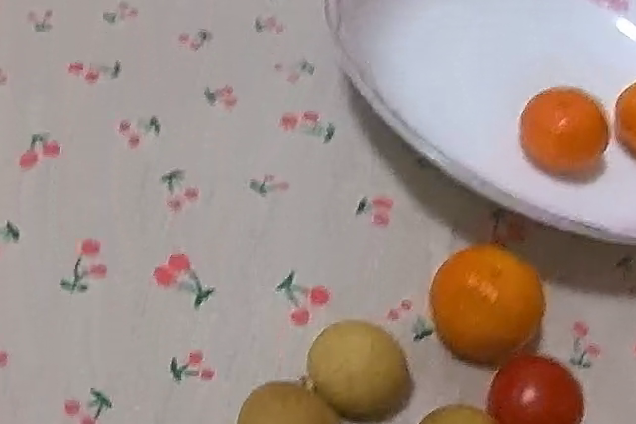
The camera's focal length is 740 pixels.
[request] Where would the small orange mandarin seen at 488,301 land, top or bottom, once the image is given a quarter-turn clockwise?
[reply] Bottom
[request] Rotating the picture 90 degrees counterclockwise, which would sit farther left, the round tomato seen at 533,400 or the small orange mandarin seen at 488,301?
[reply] The small orange mandarin
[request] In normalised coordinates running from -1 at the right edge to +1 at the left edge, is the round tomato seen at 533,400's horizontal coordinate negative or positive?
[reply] Negative
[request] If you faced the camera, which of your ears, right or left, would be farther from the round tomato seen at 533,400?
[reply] Right
